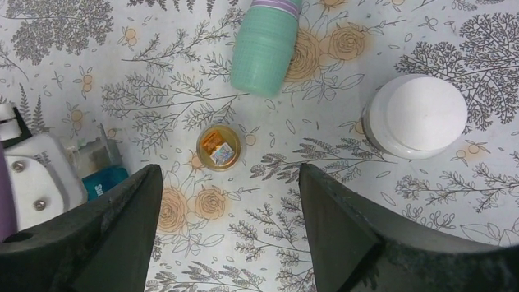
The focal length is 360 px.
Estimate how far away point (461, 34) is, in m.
0.257
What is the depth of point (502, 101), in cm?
24.9
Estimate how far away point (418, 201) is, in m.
0.262
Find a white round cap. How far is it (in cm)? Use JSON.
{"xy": [427, 108], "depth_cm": 18.2}
